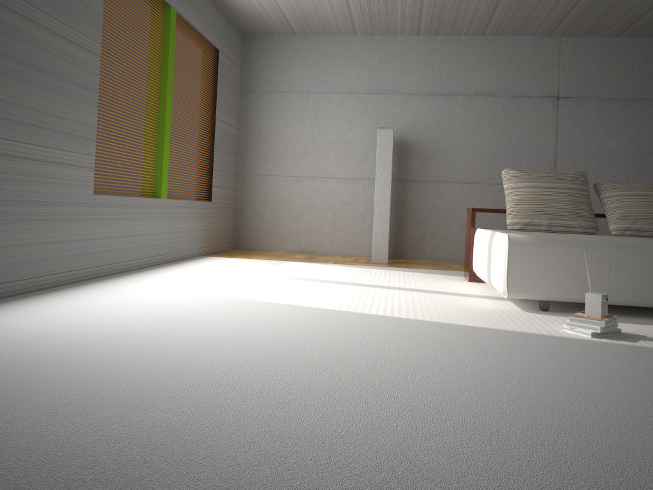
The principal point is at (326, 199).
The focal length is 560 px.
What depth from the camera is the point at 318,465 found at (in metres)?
1.39

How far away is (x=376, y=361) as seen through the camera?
238 cm

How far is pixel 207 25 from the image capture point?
22.0ft

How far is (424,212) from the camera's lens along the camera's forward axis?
25.8 feet

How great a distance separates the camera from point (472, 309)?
3824mm

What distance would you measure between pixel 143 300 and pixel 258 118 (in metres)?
4.95

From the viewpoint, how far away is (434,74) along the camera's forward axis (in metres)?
7.90

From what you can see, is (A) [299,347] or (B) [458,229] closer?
(A) [299,347]

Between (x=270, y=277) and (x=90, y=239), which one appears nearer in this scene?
(x=90, y=239)

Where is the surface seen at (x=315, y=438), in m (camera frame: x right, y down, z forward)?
(-0.03, 0.66, 1.55)

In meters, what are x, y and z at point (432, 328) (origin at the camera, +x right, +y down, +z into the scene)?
(0.59, 0.71, 3.12)

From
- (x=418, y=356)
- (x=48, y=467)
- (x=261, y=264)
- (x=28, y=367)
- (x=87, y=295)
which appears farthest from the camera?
(x=261, y=264)

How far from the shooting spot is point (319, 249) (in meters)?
8.05

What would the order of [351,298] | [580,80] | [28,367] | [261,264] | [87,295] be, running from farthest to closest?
[580,80], [261,264], [351,298], [87,295], [28,367]

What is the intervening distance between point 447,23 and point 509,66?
1.10m

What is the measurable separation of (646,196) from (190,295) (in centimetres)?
404

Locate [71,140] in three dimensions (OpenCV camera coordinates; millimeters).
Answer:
(-1833, -425, 4045)

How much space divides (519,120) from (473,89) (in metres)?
0.76

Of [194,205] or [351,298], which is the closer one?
[351,298]

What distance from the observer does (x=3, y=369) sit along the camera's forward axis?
204cm

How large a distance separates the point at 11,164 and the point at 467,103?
5973 millimetres

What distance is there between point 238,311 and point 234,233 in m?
4.90

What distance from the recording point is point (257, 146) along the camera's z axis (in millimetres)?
8199
